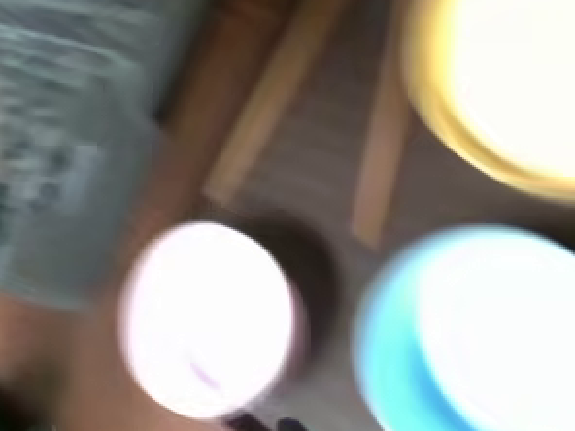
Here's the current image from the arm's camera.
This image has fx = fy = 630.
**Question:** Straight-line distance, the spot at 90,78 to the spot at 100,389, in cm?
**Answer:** Just about 24.0 centimeters.

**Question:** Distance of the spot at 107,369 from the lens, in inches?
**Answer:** Around 18.9 inches.

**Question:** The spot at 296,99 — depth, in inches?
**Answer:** Looks like 18.0 inches.

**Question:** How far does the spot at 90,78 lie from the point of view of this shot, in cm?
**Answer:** About 44.0 centimeters.

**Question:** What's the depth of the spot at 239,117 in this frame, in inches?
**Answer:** Depth: 18.8 inches.

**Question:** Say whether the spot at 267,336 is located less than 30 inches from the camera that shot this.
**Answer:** Yes

